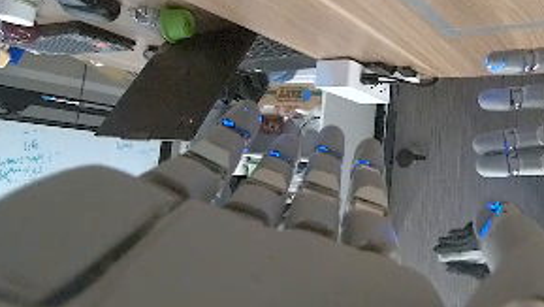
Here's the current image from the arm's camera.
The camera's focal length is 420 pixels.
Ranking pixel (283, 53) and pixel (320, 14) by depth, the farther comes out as pixel (283, 53).
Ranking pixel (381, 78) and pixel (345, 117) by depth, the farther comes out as pixel (345, 117).
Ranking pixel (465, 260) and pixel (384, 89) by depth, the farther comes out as pixel (465, 260).
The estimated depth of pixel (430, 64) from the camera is 0.62 metres.
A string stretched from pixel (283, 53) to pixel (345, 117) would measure 0.99 metres.
